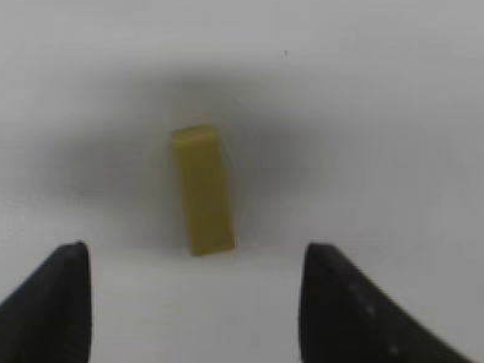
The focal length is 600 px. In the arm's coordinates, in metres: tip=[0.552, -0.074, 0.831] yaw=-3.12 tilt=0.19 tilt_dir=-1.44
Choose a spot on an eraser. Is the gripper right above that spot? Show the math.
Eraser: at (203, 189)
Where the gripper would land: (196, 228)
Gap right in the image ≈ 0.002 m
Gap up in the image ≈ 0.011 m
Image right, in the arm's axes = (cos(yaw), sin(yaw)) = (cos(-3.12), sin(-3.12)) = (-1.000, -0.022)
Image up, in the arm's axes = (-sin(yaw), cos(yaw)) = (0.022, -1.000)
Move = gap right · image right + gap up · image up = 0.002 · (-1.000, -0.022) + 0.011 · (0.022, -1.000) = (-0.002, -0.011) m
Goal = tip + move = (0.552, -0.074) + (-0.002, -0.011) = (0.550, -0.085) m
Length of the move = √((-0.002)² + (-0.011)²) = 0.011 m
Lined up (within 0.02 m)? 0.011 < 0.02, so yes
